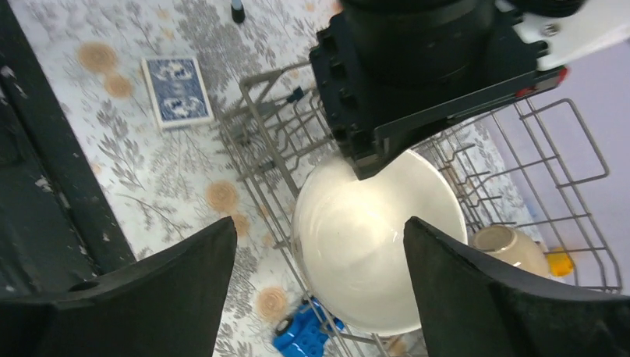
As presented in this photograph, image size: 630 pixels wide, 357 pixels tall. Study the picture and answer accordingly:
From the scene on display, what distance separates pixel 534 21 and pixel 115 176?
0.39 meters

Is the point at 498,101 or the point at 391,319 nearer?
the point at 498,101

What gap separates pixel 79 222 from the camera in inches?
13.80

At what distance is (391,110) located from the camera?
14.0 centimetres

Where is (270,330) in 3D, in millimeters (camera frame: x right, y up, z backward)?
(-54, -184, -405)

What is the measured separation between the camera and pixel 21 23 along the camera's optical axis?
370 millimetres

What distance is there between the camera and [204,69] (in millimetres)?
455

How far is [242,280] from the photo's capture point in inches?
15.99

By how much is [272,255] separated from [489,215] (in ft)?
1.49

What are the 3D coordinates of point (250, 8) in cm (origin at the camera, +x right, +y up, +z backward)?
(-9.8, 25.8, -51.6)

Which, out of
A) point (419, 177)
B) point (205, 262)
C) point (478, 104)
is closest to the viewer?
point (205, 262)

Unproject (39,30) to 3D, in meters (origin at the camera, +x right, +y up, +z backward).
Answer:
(-0.304, 0.163, -0.375)

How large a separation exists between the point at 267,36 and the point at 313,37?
86 mm

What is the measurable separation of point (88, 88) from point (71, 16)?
0.303 feet

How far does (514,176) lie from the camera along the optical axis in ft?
2.37

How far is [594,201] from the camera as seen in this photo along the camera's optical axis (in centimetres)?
62.3

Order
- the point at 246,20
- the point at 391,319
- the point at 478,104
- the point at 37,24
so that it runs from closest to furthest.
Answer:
1. the point at 478,104
2. the point at 391,319
3. the point at 37,24
4. the point at 246,20

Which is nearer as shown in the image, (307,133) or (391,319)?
(391,319)

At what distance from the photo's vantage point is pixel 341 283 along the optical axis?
228 mm

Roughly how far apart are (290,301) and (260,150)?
20.2cm

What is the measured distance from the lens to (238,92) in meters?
0.47

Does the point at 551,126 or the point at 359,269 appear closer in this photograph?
the point at 359,269

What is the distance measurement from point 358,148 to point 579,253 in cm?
77.5
